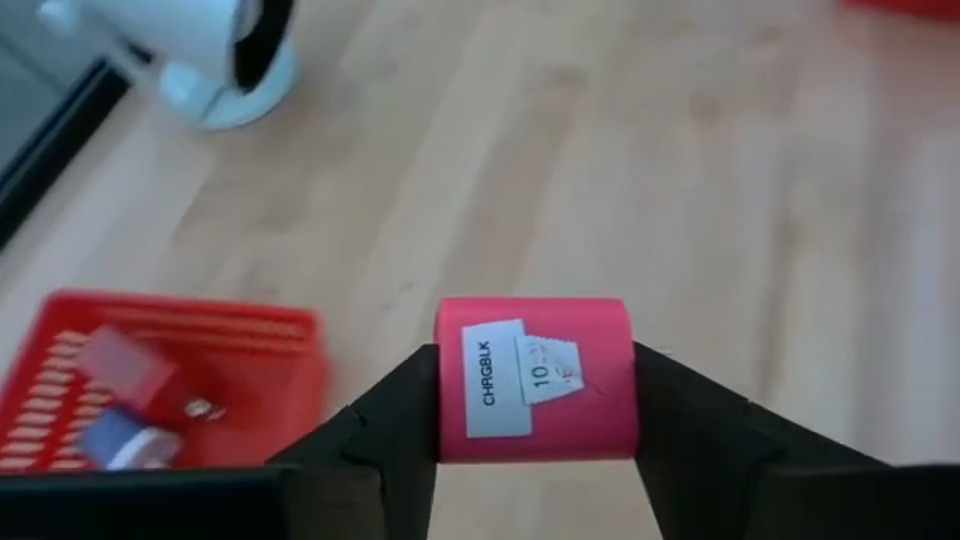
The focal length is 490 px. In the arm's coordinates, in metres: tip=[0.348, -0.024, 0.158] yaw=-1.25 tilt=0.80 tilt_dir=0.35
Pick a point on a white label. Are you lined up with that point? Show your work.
White label: pixel (531, 377)
Spot straight below the gripper: (528, 359)
Error right in the image: about -0.001 m
Error up in the image: about -0.008 m
Image right, in the arm's axes = (cos(yaw), sin(yaw)) = (cos(-1.25), sin(-1.25)) = (0.315, -0.949)
Image up, in the arm's axes = (-sin(yaw), cos(yaw)) = (0.949, 0.315)
Move = error right * image right + error up * image up = -0.001 * (0.315, -0.949) + (-0.008) * (0.949, 0.315) = (-0.008, -0.002) m
New position = tip + move = (0.348, -0.024) + (-0.008, -0.002) = (0.340, -0.026) m
Length of the move = sqrt((-0.008)^2 + (-0.002)^2) = 0.008 m
Lined up (within 0.02 m)? 0.008 < 0.02, so yes
